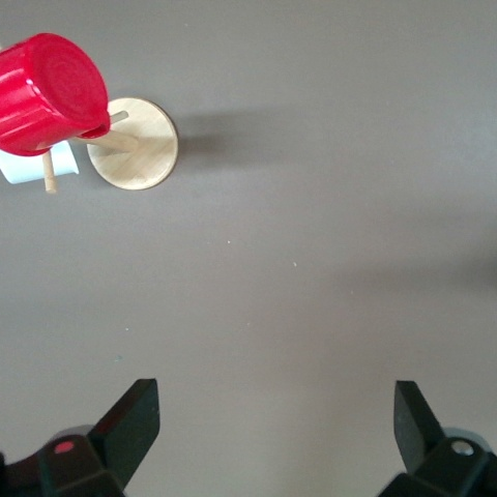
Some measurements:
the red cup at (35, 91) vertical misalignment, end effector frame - 15.8 cm up
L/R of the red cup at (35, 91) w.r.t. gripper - Left
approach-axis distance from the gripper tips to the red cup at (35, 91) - 10.6 cm
